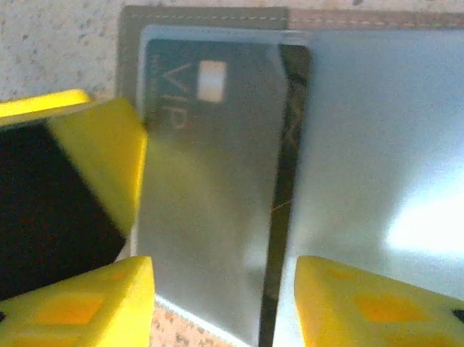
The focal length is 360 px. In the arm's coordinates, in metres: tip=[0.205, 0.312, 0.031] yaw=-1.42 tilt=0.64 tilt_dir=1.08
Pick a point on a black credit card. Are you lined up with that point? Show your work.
Black credit card: pixel (198, 118)
Going straight down, the gripper lands at: (251, 252)
Offset right in the picture ≈ -0.017 m
Offset up in the picture ≈ 0.040 m
Picture right, in the arm's axes = (cos(yaw), sin(yaw)) = (cos(-1.42), sin(-1.42)) = (0.150, -0.989)
Picture up, in the arm's axes = (-sin(yaw), cos(yaw)) = (0.989, 0.150)
Move = offset right × picture right + offset up × picture up = -0.017 × (0.150, -0.989) + 0.040 × (0.989, 0.150) = (0.037, 0.023) m
New position = tip + move = (0.205, 0.312) + (0.037, 0.023) = (0.242, 0.335) m
Distance to move = √(0.037² + 0.023²) = 0.044 m
Lined up (within 0.02 m)? 0.044 ≥ 0.02, so no
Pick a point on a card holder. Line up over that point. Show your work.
Card holder: pixel (208, 13)
Going straight down, the gripper lands at: (251, 252)
Offset right in the picture ≈ -0.016 m
Offset up in the picture ≈ 0.072 m
Picture right, in the arm's axes = (cos(yaw), sin(yaw)) = (cos(-1.42), sin(-1.42)) = (0.150, -0.989)
Picture up, in the arm's axes = (-sin(yaw), cos(yaw)) = (0.989, 0.150)
Move = offset right × picture right + offset up × picture up = -0.016 × (0.150, -0.989) + 0.072 × (0.989, 0.150) = (0.069, 0.027) m
New position = tip + move = (0.205, 0.312) + (0.069, 0.027) = (0.274, 0.339) m
Distance to move = √(0.069² + 0.027²) = 0.074 m
Lined up to begin with (within 0.02 m)? 0.074 ≥ 0.02, so no
